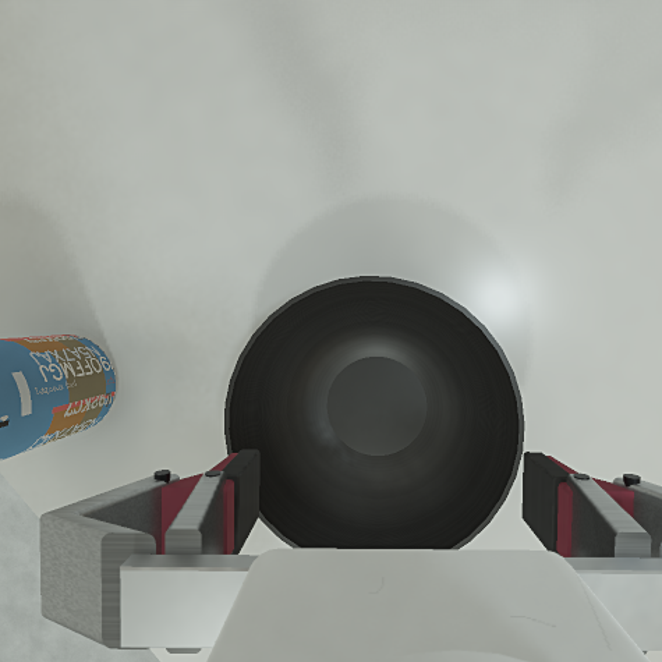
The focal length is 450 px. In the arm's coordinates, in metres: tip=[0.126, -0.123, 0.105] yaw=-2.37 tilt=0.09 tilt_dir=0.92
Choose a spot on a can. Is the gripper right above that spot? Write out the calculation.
Can: pixel (7, 397)
Where the gripper would land: (398, 400)
Error right in the image ≈ -0.212 m
Error up in the image ≈ 0.014 m
Image right, in the arm's axes = (cos(yaw), sin(yaw)) = (cos(-2.37), sin(-2.37)) = (-0.717, -0.697)
Image up, in the arm's axes = (-sin(yaw), cos(yaw)) = (0.697, -0.717)
Move = error right * image right + error up * image up = -0.212 * (-0.717, -0.697) + 0.014 * (0.697, -0.717) = (0.162, 0.138) m
New position = tip + move = (0.126, -0.123) + (0.162, 0.138) = (0.288, 0.015) m
Length of the move = sqrt(0.162^2 + 0.138^2) = 0.213 m
Lined up (within 0.02 m)? 0.213 >= 0.02, so no
